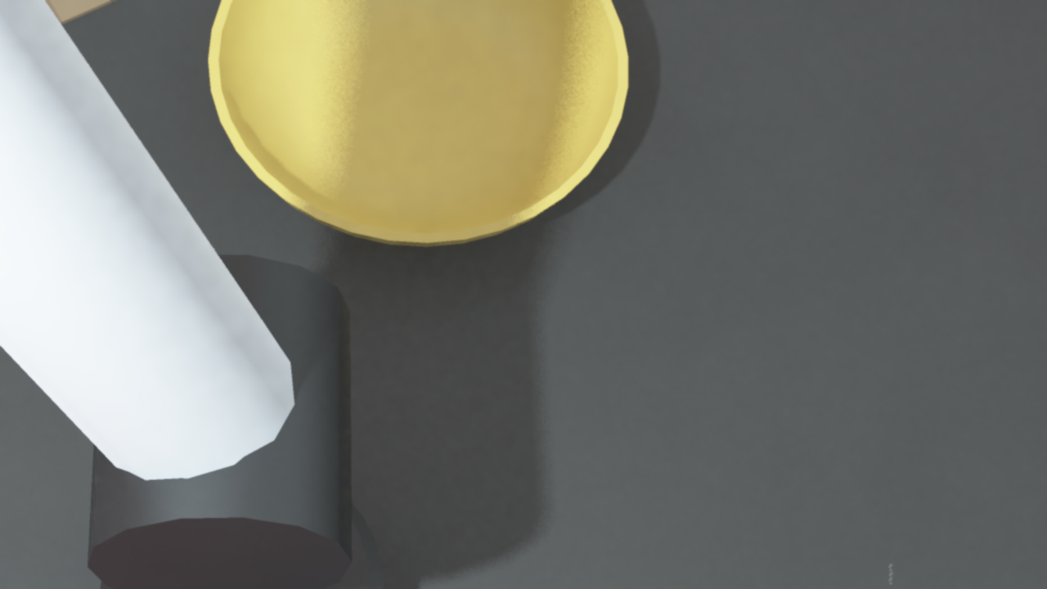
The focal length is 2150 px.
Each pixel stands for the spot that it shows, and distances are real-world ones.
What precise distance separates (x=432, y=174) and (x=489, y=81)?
0.129ft

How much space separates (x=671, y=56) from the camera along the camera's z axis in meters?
0.697

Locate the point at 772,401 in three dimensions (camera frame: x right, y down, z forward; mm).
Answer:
(74, 32, 643)

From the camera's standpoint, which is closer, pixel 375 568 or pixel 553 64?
pixel 375 568

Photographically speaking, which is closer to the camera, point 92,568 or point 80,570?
point 92,568

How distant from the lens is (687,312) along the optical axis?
2.148 ft

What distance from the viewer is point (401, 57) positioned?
68.5cm

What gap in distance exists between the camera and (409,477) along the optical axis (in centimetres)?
62.3

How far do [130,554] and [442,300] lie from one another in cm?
20.6

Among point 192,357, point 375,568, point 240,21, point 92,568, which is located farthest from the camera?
point 240,21

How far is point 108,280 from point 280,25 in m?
0.306

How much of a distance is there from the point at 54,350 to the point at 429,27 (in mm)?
318

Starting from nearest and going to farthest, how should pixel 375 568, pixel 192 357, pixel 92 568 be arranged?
pixel 192 357
pixel 92 568
pixel 375 568

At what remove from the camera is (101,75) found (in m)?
0.678

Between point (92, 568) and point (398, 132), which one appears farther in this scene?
point (398, 132)

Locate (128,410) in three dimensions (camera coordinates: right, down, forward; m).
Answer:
(-0.077, 0.022, 0.416)

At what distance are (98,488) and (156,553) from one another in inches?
0.73

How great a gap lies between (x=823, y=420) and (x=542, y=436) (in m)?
0.084

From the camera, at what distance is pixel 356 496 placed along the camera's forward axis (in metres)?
0.619

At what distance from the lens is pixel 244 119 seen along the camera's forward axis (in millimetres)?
650

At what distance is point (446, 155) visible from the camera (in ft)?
2.195

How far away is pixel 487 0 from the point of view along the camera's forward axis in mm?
690

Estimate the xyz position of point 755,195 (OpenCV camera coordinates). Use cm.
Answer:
(7.3, -3.1, 67.5)
